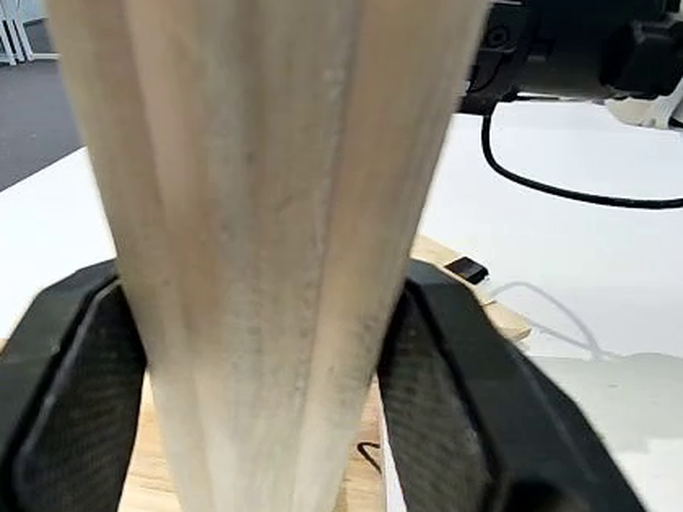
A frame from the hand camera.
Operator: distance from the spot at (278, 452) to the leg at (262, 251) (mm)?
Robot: 50mm
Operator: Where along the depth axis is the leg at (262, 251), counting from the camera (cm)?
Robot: 6.3cm
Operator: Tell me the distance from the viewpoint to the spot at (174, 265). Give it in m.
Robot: 0.065m
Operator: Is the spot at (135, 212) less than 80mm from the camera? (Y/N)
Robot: Y
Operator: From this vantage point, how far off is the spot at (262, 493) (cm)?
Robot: 10.6cm
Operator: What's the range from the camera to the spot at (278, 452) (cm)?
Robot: 9.5cm
